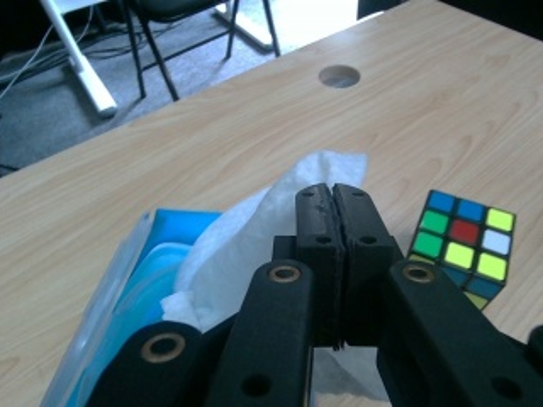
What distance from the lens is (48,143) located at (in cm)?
137.5

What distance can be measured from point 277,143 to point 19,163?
1.291m

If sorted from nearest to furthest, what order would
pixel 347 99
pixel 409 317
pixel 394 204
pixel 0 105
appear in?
pixel 409 317 → pixel 394 204 → pixel 347 99 → pixel 0 105

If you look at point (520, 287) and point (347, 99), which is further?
point (347, 99)

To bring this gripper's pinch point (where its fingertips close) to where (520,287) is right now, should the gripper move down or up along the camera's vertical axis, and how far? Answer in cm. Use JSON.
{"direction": "down", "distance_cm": 5.3}

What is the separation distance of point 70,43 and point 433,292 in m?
1.810

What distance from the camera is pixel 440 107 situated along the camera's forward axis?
1.264ft

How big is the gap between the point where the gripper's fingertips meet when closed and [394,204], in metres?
0.216

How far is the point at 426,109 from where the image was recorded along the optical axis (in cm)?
38.5

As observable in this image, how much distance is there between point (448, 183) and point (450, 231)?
112 mm

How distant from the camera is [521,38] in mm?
456

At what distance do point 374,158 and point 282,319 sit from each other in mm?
309

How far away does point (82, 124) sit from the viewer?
142.7cm

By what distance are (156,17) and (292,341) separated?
3.852 ft

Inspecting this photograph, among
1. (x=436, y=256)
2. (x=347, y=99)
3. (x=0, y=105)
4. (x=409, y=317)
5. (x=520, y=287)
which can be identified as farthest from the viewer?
(x=0, y=105)

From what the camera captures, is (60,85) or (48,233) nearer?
(48,233)

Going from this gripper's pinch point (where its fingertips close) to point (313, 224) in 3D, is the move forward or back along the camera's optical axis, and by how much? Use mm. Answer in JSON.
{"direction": "back", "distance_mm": 24}

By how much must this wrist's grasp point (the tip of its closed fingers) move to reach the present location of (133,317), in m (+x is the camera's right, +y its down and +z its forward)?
(-0.086, 0.050, 0.076)

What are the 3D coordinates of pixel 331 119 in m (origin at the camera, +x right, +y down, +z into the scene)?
(0.065, -0.089, 0.388)

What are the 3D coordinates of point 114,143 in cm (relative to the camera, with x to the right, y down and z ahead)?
(-16.4, -6.3, 39.7)

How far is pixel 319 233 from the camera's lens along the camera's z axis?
0.084m

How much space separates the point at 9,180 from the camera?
37.5cm

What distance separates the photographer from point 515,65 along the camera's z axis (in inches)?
16.57

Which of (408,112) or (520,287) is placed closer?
(520,287)

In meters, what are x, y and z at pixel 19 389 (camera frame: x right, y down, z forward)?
(-0.162, 0.120, 0.248)

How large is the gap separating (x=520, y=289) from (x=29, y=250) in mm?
386

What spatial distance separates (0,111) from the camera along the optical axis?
1.531m
